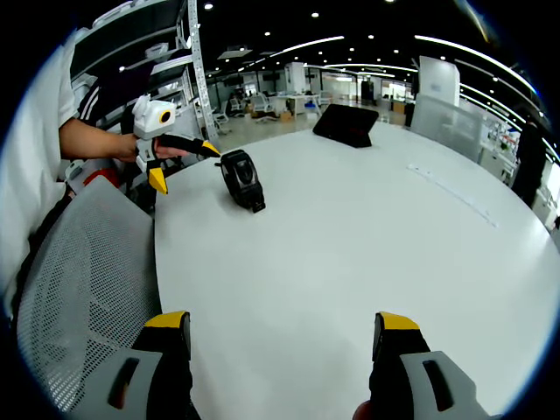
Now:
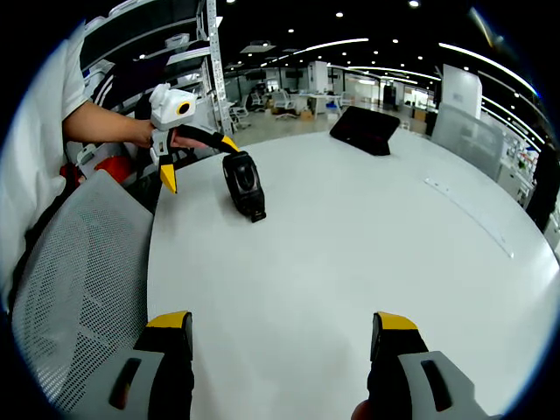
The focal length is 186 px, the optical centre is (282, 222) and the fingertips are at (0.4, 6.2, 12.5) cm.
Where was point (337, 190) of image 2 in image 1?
[327, 180]
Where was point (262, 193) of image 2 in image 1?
[260, 186]
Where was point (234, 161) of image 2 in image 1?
[231, 158]
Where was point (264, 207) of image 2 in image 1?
[263, 198]
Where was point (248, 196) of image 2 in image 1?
[248, 189]
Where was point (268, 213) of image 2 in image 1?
[266, 205]
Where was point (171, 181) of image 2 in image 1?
[162, 185]
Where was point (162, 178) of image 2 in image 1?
[153, 184]
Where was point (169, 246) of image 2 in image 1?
[173, 246]
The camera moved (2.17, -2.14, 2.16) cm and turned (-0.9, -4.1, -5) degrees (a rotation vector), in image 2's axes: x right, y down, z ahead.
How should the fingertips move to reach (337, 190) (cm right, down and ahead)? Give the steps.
In image 1: (327, 180)
Lens distortion: small
With the camera's turn undone = (327, 180) rotated by (0.9, 4.1, 5) degrees = (345, 181)
Disparity in y = 181 - 190 = -9 px, too small to triangulate
Estimated depth ≈ 31.7 cm
Right of the camera ≈ 9.7 cm
Down from the camera ≈ -5.8 cm
From the fingertips = (right, down, depth) - fingertips = (9.7, -5.8, 31.7) - (0.4, 6.2, 12.5) = (9.3, -12.0, 19.2) cm
If I closed now, would that point be between the fingertips? no
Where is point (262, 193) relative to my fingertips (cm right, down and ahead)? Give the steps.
In image 1: (260, 186)
Lens distortion: small
With the camera's turn undone = (260, 186) rotated by (0.9, 4.1, 5) degrees = (277, 182)
Disparity in x = 277 - 262 = 15 px
Pixels from centre = 277 - 282 = -5 px
Depth = (focal length · move right - pixels from centre · move ahead) / disparity = (186 · 2.17 - (-5) · 2.16) / 15 = (403.62 - (-10.8)) / 15 = 414.42 / 15 = 27.6 cm
Right of the camera = (x - centre x) · depth / focal length = (262 - 282) · 27.6 / 186 = -3.0 cm
Down from the camera = (y - centre y) · depth / focal length = (193 - 222) · 27.6 / 186 = -4.3 cm
From the fingertips = (right, down, depth) - fingertips = (-3.0, -4.3, 27.6) - (0.4, 6.2, 12.5) = (-3.4, -10.5, 15.1) cm
If I closed now, would that point be between the fingertips? no
